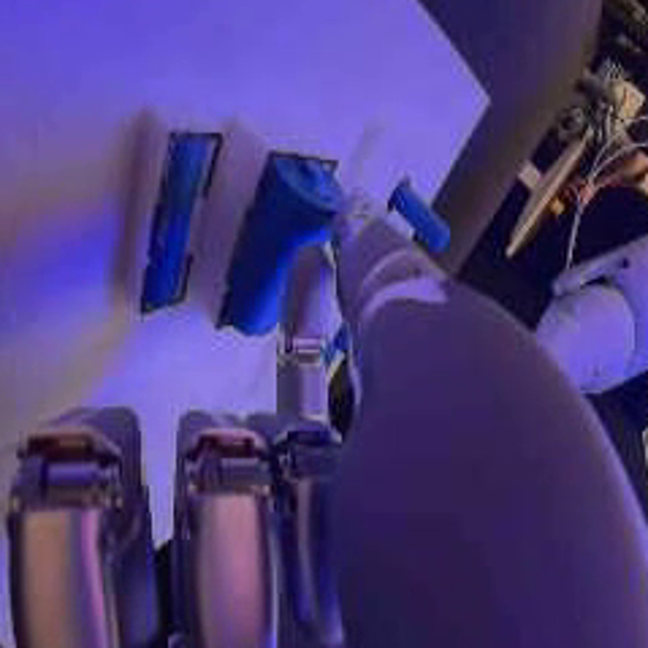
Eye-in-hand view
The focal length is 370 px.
Estimate depth: the blue block at 277,245. Looks like 13.1 centimeters.
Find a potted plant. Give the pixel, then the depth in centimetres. I can't see the potted plant here.
Need the farther of the spot at 150,166 and the spot at 408,101 from the camera. The spot at 408,101 is further away.
Is the spot at 630,253 in excess of 80 centimeters from the lens? Reply YES or NO. NO.
At which pixel can you see a flat blue strip, and how far away, in centimetres? 177,220, 11.8 centimeters
